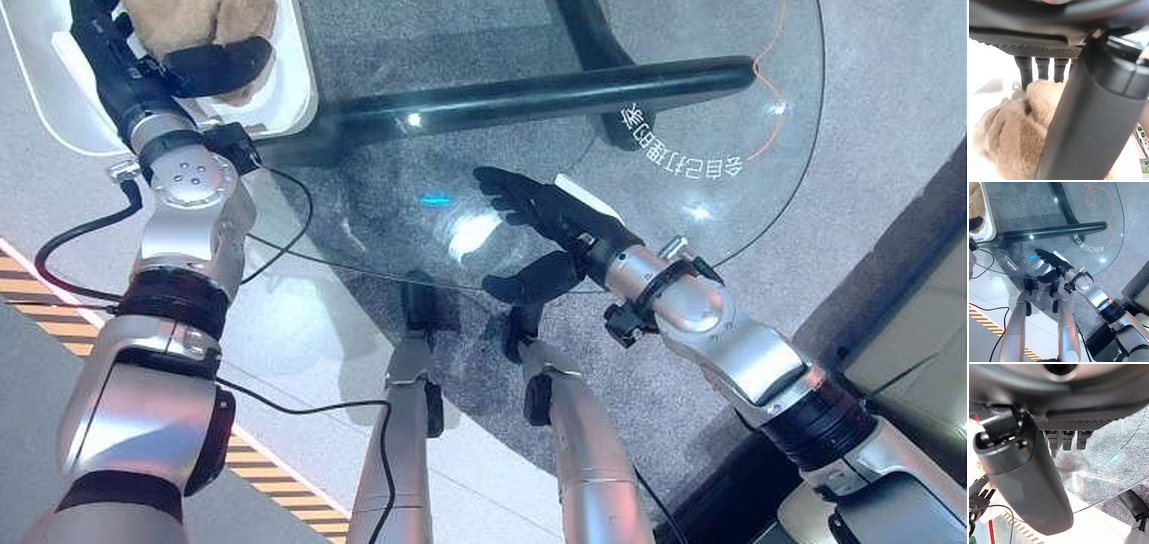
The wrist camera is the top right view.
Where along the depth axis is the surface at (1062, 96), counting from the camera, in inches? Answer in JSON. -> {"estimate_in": 2.4}
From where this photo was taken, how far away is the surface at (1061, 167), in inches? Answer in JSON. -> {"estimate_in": 2.5}
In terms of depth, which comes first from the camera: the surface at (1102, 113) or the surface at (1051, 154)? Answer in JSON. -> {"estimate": "surface at (1102, 113)"}
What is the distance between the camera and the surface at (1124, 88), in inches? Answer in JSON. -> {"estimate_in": 1.7}
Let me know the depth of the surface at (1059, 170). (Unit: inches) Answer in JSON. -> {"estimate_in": 2.6}
